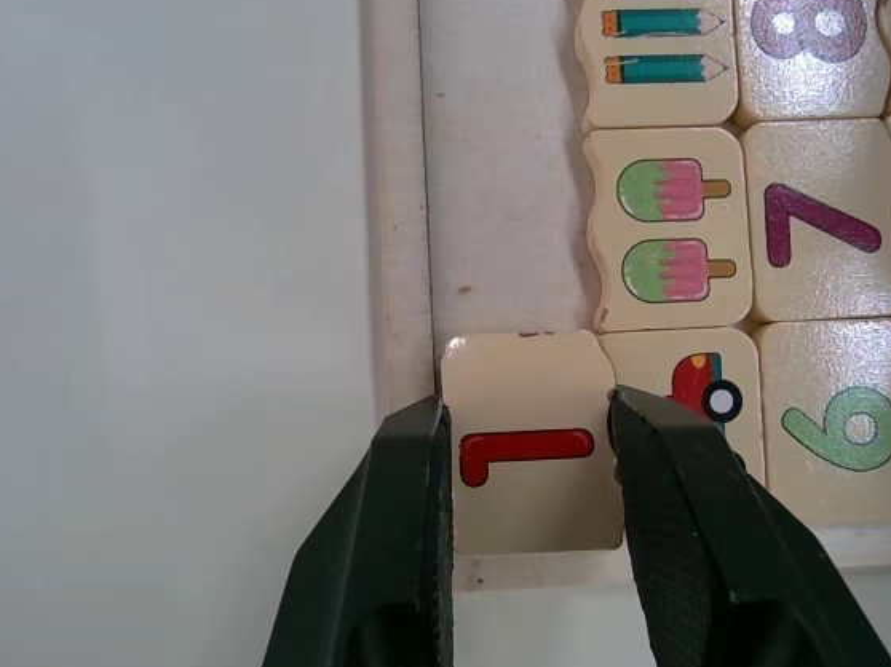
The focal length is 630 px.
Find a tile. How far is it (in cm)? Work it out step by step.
Location: (827, 251)
Endpoints: (818, 122), (832, 318)
Size in pixels = √((832 − 818)² + (318 − 122)²) = 196 px
True size ≈ 3.5 cm
Distance from the camera = focal length × true size / size in pixels = 630 × 3.5 / 196 = 11.2 cm
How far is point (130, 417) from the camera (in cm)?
10.6
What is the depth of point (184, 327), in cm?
10.7
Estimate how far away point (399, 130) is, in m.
0.109
